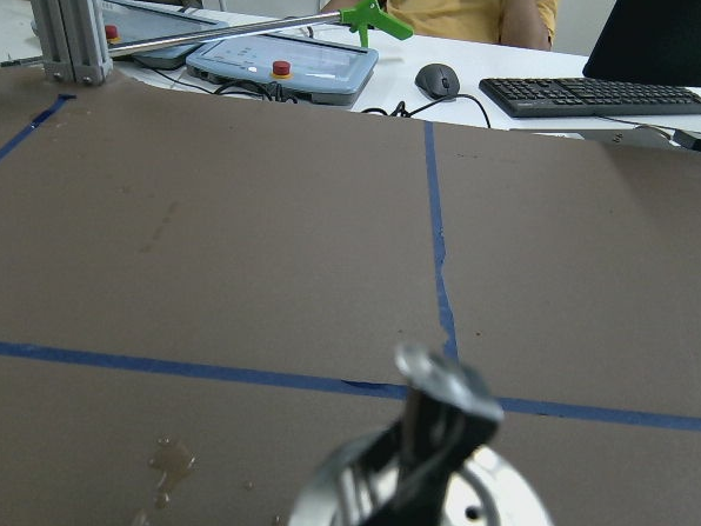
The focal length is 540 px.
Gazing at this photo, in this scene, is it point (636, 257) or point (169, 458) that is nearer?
point (169, 458)

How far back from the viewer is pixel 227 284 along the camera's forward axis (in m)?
0.39

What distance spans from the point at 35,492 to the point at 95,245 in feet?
0.65

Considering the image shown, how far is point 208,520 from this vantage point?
26.2 centimetres

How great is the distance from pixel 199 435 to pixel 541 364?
8.75 inches

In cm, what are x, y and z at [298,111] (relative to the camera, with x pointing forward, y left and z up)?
(63.1, 6.1, 17.6)

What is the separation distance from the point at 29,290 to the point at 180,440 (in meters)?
0.17

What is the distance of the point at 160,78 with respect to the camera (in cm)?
90.4

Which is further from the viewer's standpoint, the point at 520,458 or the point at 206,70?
the point at 206,70

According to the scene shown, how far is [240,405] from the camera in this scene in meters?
0.31

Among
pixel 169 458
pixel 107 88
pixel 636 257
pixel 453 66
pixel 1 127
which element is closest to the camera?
pixel 169 458

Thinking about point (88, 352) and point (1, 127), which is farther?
point (1, 127)

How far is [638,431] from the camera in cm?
32.9

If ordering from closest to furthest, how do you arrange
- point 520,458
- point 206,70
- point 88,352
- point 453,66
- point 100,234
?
point 520,458 < point 88,352 < point 100,234 < point 206,70 < point 453,66

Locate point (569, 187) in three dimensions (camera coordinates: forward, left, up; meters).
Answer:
(0.556, -0.225, 0.077)

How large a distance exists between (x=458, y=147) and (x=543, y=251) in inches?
7.31

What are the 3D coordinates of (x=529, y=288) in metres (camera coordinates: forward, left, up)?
(0.423, -0.140, -0.020)

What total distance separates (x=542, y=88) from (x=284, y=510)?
94.1 cm

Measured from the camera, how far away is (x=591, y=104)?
968 millimetres

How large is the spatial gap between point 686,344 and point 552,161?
0.27 meters

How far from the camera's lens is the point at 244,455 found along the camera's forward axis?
0.29 m

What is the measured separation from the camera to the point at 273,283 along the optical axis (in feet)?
1.31

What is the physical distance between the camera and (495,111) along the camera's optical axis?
0.95 m
